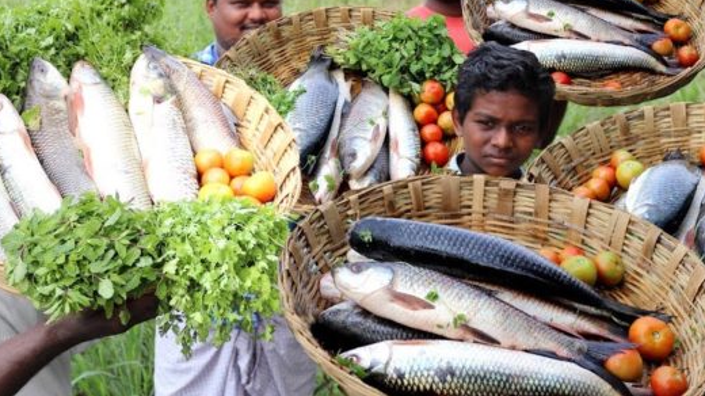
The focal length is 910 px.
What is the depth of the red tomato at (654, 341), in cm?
254.1
